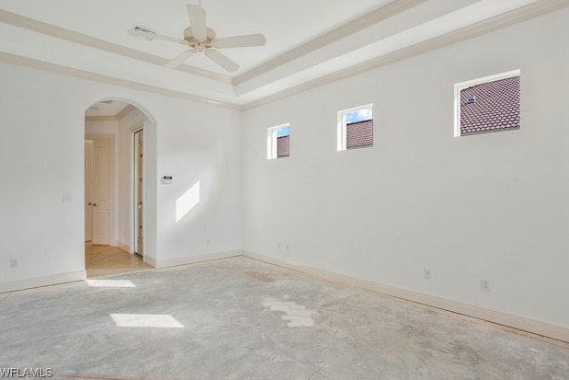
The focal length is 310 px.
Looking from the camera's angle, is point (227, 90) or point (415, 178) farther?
point (227, 90)

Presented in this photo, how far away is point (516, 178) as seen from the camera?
2.91 meters

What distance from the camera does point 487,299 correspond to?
3086mm

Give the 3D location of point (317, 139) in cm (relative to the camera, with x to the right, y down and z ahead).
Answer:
(50, -78, 475)

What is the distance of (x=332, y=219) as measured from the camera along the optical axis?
455 centimetres

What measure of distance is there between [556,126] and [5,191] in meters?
5.94

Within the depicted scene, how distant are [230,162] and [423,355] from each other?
459 centimetres

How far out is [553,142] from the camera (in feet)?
8.90

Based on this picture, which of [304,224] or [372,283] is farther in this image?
[304,224]

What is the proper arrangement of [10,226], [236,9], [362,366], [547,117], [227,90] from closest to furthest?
[362,366] → [547,117] → [236,9] → [10,226] → [227,90]

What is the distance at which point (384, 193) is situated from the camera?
392 centimetres

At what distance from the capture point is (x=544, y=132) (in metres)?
2.75

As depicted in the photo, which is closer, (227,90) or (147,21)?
(147,21)

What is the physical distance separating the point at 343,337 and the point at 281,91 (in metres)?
3.90

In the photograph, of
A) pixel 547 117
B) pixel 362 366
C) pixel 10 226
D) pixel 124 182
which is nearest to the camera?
pixel 362 366

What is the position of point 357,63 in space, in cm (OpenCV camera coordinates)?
(95, -166, 406)

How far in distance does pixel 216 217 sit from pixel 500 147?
4.50m

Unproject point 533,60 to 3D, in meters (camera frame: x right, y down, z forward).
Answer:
(2.25, -1.17, 2.81)

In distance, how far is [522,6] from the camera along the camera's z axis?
9.11 feet

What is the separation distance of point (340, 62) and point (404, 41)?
0.84 m

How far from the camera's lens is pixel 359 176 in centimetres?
418

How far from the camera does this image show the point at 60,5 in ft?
10.5

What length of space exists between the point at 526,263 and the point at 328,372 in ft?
6.90
